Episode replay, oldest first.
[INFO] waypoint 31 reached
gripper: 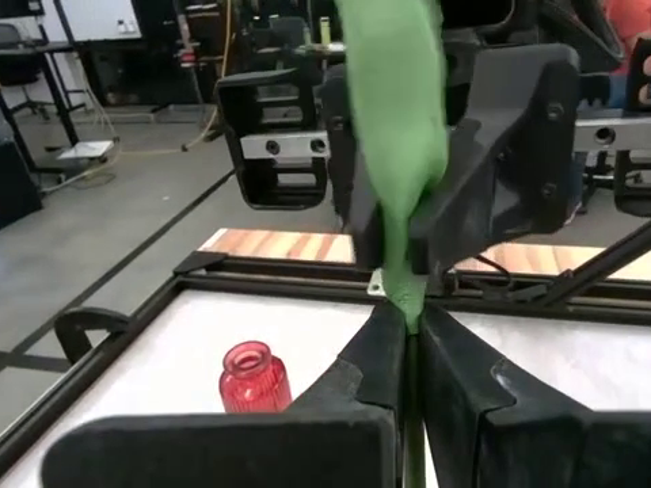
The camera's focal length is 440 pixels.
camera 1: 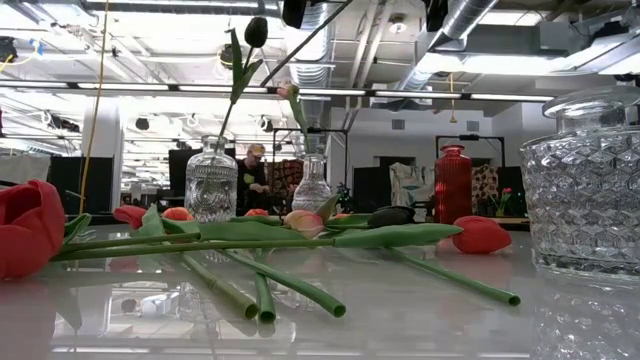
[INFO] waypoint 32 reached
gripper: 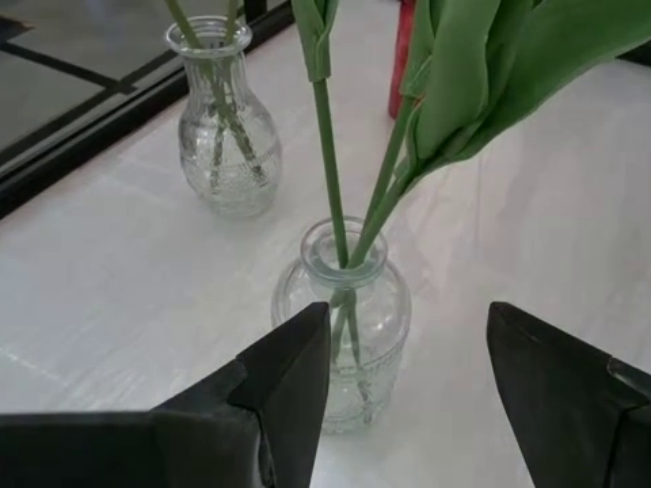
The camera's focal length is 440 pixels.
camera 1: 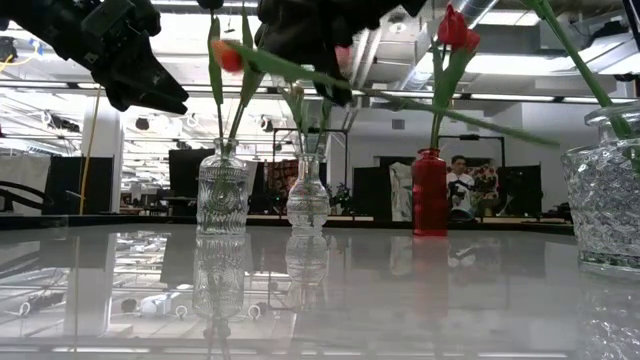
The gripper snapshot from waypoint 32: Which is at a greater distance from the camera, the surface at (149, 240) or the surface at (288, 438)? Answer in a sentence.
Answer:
Seen from the camera, of the surface at (149, 240) and the surface at (288, 438) the further one is the surface at (149, 240).
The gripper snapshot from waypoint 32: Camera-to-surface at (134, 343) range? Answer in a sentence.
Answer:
The depth at the surface at (134, 343) is 28.6 cm.
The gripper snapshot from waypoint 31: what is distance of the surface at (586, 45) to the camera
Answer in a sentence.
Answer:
The camera is separated from the surface at (586, 45) by 15.2 cm.
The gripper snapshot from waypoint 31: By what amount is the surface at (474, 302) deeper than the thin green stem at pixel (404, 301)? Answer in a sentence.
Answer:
Along the optical axis, the surface at (474, 302) is offset behind the thin green stem at pixel (404, 301) by 43.6 cm.
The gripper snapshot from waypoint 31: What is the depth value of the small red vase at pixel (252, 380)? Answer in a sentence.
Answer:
The small red vase at pixel (252, 380) is at a depth of 32.4 cm.
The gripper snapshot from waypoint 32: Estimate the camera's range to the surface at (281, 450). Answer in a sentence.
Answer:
The surface at (281, 450) lies at roughly 6.9 cm from the camera.
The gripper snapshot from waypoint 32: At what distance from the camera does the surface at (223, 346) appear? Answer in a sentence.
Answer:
The camera's distance to the surface at (223, 346) comes out to 28.4 cm.
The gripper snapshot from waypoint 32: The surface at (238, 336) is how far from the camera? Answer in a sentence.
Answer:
The surface at (238, 336) appears at a camera distance of 28.8 cm.
